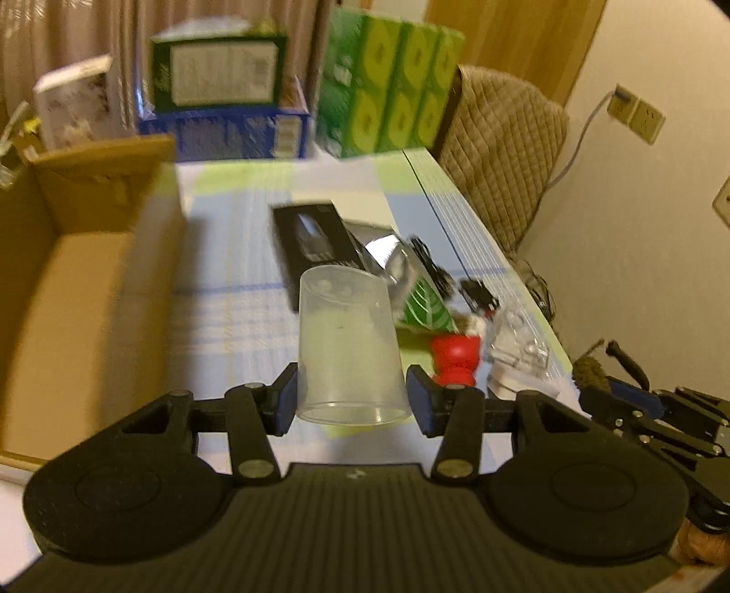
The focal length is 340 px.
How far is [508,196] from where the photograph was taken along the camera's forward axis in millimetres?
871

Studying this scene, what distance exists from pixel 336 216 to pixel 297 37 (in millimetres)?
1198

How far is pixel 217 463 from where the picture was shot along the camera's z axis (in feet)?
0.76

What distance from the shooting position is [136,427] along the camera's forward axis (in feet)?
0.23

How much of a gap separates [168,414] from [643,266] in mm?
923

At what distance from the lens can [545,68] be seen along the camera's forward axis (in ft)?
2.12

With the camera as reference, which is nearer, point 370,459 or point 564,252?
point 370,459

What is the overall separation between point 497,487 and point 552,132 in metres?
0.98

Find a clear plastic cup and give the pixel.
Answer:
(349, 346)

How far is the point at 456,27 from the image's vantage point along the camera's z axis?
21.47 inches

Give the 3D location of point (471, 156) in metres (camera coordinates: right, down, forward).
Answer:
(0.277, -0.319, 0.742)

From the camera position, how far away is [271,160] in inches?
20.58

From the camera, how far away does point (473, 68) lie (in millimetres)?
606

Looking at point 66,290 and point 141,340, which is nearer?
point 141,340

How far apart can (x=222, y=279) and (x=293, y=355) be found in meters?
0.12

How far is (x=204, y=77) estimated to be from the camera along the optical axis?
384mm

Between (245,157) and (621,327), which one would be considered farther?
(621,327)

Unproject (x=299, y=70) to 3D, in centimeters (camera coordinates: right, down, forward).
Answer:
(-24.1, -93.2, 122.2)
